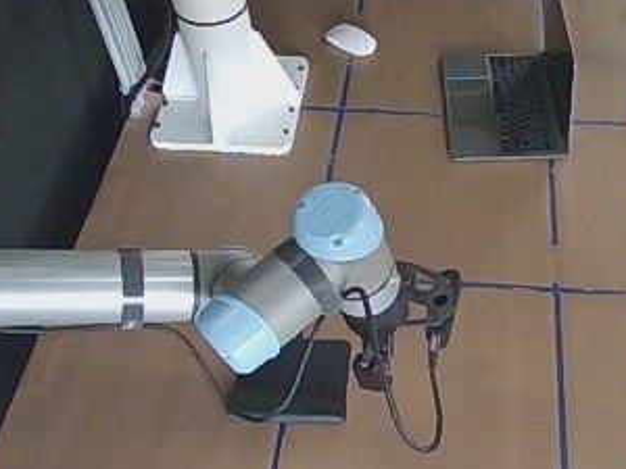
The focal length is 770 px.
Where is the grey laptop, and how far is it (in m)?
(520, 103), 1.495 m
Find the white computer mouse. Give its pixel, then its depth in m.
(355, 40), 1.571 m
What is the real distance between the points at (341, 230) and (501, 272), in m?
0.614
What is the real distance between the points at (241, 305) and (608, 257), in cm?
76.7
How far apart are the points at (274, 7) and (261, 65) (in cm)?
35.3
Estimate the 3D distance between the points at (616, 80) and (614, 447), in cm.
80.1
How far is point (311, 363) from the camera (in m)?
1.152
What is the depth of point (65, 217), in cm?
144.0
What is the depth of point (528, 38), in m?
1.620
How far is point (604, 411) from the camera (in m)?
1.116
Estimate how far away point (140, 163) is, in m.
1.399
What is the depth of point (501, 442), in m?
1.086
